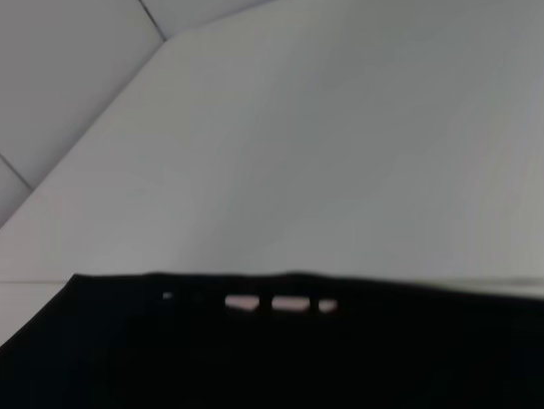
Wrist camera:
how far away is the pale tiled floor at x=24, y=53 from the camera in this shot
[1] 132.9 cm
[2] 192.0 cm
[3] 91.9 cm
[3]
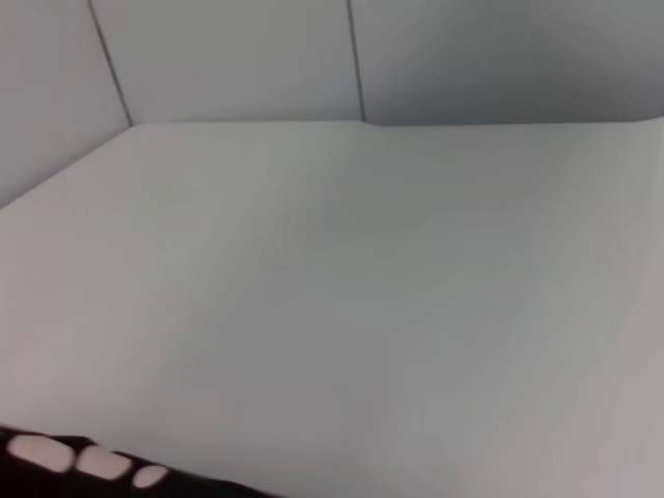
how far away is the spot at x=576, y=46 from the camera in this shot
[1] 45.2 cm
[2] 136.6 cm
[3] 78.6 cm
[3]
